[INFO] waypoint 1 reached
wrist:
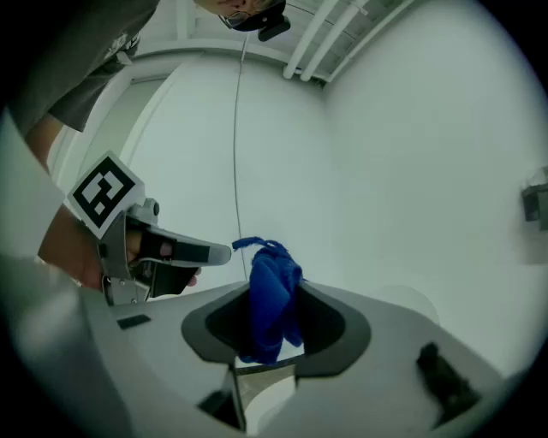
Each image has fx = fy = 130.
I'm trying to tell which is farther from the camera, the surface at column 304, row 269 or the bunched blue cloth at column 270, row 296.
the surface at column 304, row 269
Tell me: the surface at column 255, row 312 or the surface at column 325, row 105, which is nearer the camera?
the surface at column 255, row 312
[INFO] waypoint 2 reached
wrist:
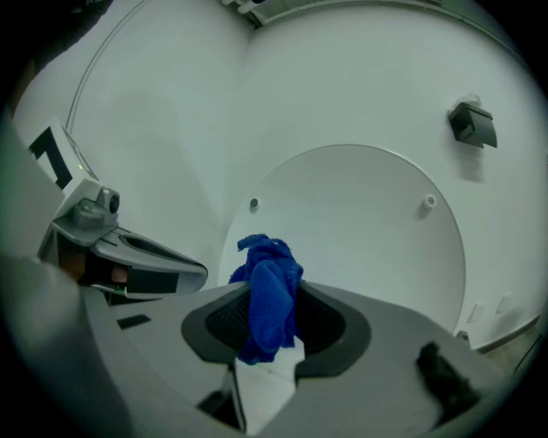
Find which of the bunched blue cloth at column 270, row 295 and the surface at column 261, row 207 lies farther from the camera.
the surface at column 261, row 207
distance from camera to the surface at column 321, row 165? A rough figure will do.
~7 inches
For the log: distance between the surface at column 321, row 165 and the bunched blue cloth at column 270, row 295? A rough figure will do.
~7 inches
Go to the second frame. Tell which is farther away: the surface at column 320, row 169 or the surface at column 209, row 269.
the surface at column 209, row 269
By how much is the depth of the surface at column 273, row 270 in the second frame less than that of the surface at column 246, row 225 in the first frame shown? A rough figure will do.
22 inches
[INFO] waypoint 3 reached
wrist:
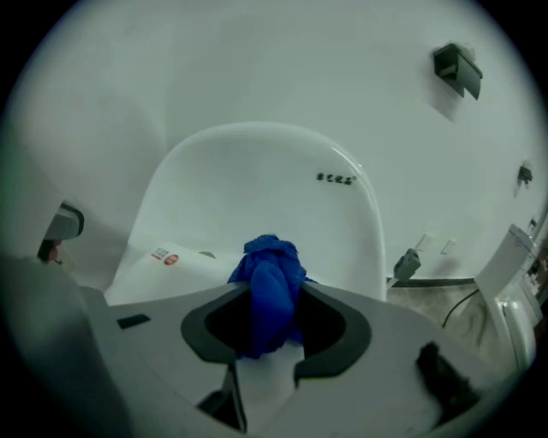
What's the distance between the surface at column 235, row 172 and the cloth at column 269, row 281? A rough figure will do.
~6 inches
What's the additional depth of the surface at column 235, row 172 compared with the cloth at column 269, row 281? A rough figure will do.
~3 inches
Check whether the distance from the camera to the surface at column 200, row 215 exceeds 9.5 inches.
no
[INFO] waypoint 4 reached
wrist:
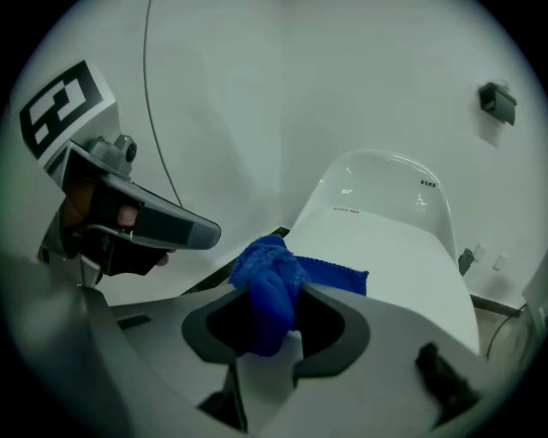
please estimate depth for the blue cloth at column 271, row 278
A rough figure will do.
~3 inches
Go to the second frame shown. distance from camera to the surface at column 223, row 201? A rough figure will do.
~26 inches
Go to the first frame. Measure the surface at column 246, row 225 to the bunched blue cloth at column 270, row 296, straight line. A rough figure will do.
~23 inches
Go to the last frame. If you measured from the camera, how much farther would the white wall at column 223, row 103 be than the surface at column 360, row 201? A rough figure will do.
~3 inches
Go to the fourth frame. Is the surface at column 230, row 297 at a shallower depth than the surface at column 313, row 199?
yes
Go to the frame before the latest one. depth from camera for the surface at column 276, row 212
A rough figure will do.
~7 inches
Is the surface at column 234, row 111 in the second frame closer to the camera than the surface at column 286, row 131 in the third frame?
no
